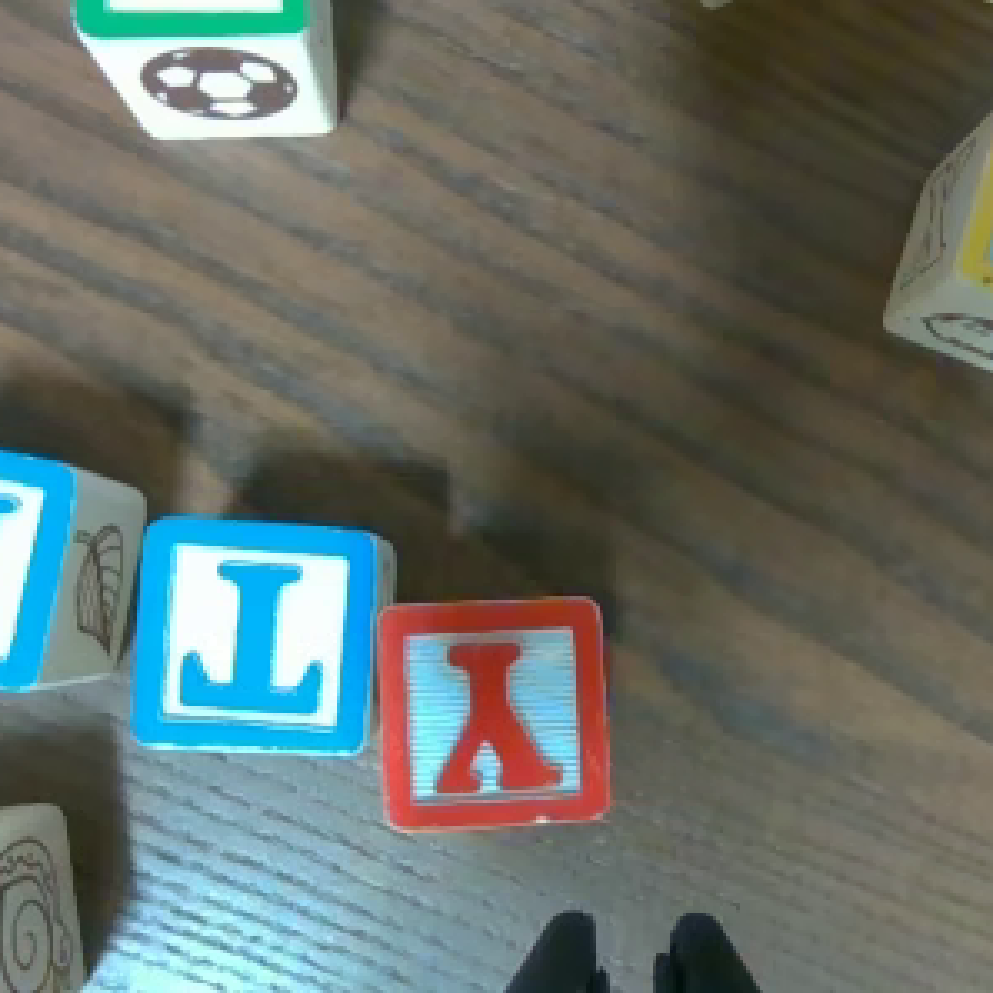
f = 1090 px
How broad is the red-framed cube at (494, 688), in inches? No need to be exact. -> Just about 1 in.
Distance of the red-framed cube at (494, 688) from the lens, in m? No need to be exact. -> 0.14 m, roughly.
